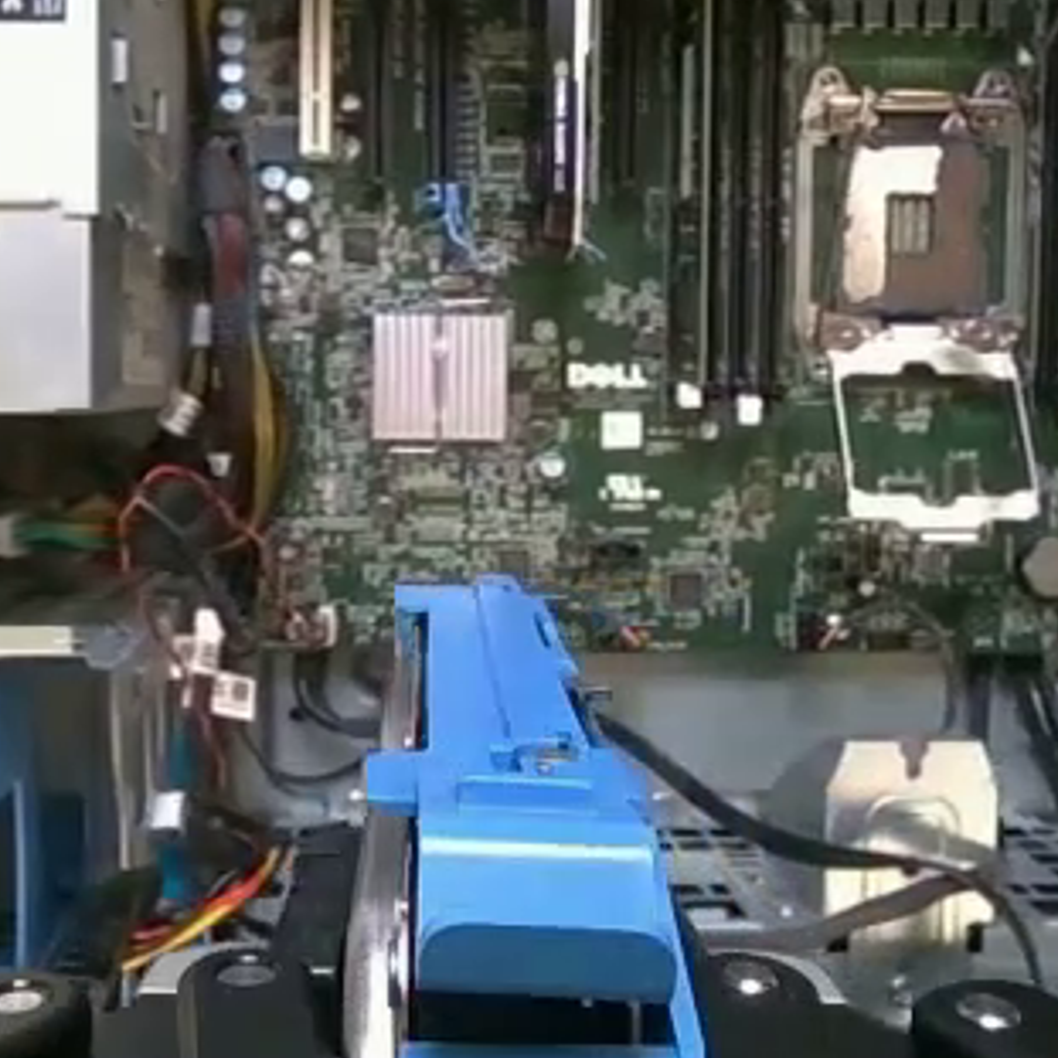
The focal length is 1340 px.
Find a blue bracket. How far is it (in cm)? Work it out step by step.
Location: (539, 855)
Endpoints: (417, 919), (671, 899)
Size in pixels = sqrt((671 - 417)^2 + (919 - 899)^2) = 255 px
Real size: about 1.8 cm
Distance = focal length * real size / size in pixels = 1340 * 1.8 / 255 = 9.5 cm
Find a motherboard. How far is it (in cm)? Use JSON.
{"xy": [702, 124], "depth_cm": 43.5}
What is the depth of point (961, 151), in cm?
43.8
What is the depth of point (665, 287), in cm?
44.3
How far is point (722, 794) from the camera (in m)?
0.46
